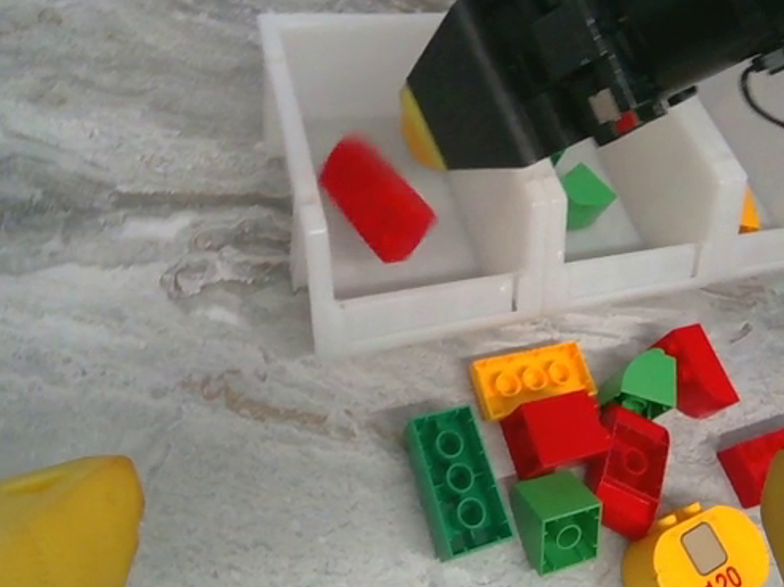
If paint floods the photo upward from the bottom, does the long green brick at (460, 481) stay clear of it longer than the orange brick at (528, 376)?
No
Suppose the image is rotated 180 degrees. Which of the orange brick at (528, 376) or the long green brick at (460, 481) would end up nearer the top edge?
The long green brick
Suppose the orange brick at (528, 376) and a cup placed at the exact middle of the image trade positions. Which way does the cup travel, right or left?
Right
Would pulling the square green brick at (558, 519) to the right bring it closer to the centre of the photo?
No
